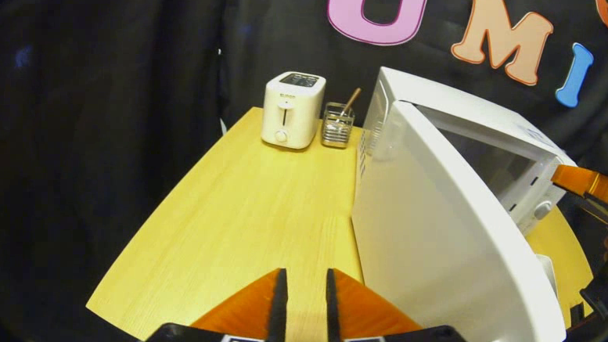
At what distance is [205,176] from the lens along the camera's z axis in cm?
45.2

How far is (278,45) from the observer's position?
0.671m

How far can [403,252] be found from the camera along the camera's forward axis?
226 mm

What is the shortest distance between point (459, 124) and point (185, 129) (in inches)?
27.00

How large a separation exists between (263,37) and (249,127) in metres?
0.330

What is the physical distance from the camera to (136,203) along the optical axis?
0.519 m

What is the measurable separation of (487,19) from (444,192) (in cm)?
69.6

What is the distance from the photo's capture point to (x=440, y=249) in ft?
0.550

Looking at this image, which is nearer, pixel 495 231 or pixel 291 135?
pixel 495 231

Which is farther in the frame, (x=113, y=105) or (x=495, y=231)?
(x=113, y=105)

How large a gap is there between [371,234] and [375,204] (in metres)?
0.046

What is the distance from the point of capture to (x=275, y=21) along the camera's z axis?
624mm

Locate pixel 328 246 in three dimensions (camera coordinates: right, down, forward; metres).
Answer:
(0.037, 0.132, 0.368)

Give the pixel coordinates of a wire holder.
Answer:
(338,125)

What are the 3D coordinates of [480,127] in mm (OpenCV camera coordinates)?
(253, -69, 288)

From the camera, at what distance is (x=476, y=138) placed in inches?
11.79

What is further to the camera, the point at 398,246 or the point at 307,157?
the point at 307,157

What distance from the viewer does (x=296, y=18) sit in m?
0.613
